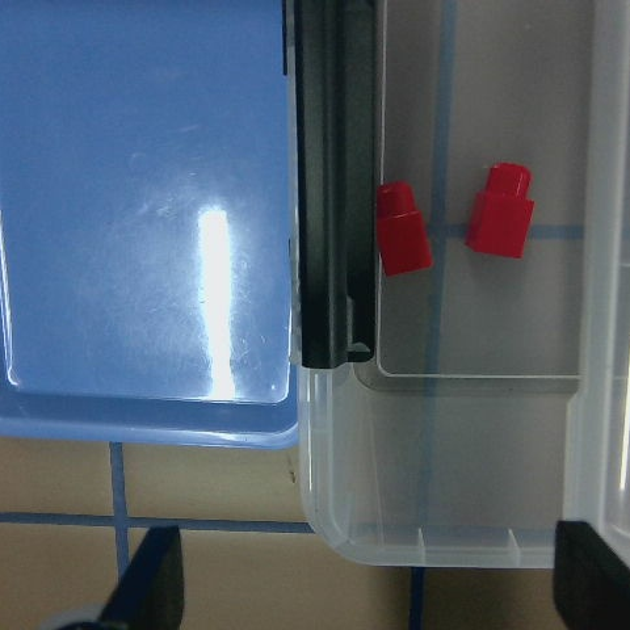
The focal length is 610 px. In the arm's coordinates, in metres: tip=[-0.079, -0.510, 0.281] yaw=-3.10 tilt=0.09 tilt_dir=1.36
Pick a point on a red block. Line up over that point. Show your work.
Red block: at (502, 215)
Where the gripper would land: (351, 389)
Error right in the image ≈ 0.098 m
Error up in the image ≈ 0.073 m
Image right, in the arm's axes = (cos(yaw), sin(yaw)) = (cos(-3.10), sin(-3.10)) = (-0.999, -0.042)
Image up, in the arm's axes = (-sin(yaw), cos(yaw)) = (0.042, -0.999)
Move = error right * image right + error up * image up = 0.098 * (-0.999, -0.042) + 0.073 * (0.042, -0.999) = (-0.095, -0.077) m
New position = tip + move = (-0.079, -0.510) + (-0.095, -0.077) = (-0.174, -0.587) m
Distance to move = sqrt((-0.095)^2 + (-0.077)^2) = 0.122 m
Lined up already (within 0.02 m)? 0.122 >= 0.02, so no
